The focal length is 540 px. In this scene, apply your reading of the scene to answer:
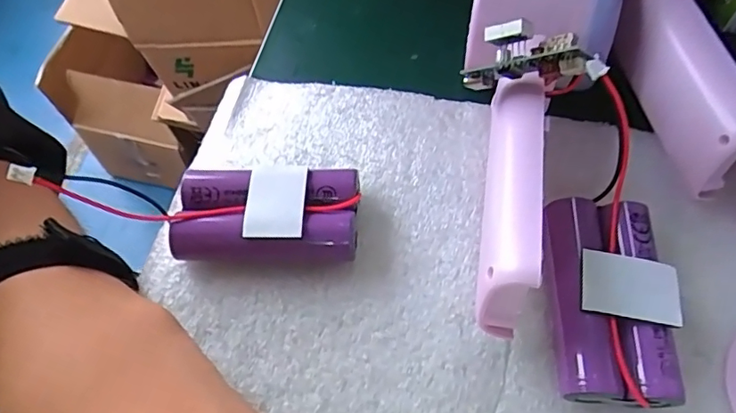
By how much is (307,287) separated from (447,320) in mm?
52

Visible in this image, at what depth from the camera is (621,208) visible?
18.8 centimetres

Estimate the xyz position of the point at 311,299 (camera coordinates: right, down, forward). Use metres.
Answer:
(-0.020, 0.034, 0.195)

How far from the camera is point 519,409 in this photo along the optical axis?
0.174 metres

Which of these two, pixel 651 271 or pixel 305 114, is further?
pixel 305 114

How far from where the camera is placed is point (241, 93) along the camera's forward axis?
0.251 meters

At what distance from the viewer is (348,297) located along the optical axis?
0.195 metres

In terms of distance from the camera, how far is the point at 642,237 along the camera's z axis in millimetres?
184

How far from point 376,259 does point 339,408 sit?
0.054 metres

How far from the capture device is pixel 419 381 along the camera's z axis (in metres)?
0.179

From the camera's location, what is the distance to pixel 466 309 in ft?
0.616

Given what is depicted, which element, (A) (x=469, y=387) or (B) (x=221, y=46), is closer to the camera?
(A) (x=469, y=387)

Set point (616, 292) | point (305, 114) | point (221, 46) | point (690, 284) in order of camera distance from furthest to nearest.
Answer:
1. point (221, 46)
2. point (305, 114)
3. point (690, 284)
4. point (616, 292)

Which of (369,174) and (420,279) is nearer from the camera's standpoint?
(420,279)

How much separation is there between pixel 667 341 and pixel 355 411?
100mm

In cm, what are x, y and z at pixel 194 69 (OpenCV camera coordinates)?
(-22.7, -17.9, 70.8)

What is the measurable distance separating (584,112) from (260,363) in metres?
0.164

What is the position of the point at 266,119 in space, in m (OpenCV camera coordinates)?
(-0.045, -0.039, 0.241)

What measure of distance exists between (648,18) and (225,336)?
203mm

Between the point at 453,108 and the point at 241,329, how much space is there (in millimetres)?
126

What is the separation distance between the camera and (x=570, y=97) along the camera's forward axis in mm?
230

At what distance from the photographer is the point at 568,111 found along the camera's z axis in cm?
22.9

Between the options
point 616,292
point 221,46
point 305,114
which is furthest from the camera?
point 221,46
